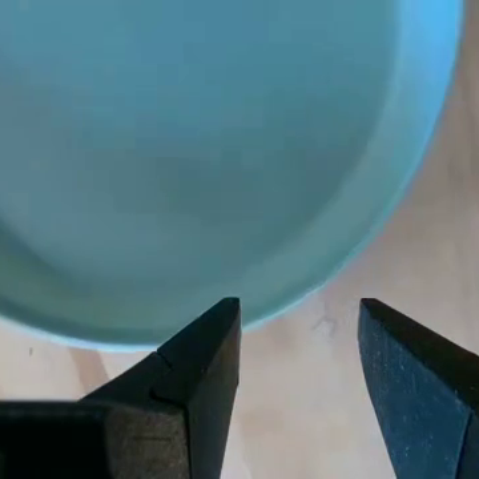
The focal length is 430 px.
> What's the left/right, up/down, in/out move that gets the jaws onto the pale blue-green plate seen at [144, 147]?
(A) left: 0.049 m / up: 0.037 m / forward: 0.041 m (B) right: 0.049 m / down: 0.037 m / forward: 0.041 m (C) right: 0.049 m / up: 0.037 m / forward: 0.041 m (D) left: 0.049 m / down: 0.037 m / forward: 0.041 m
(A) left: 0.049 m / up: 0.037 m / forward: 0.041 m
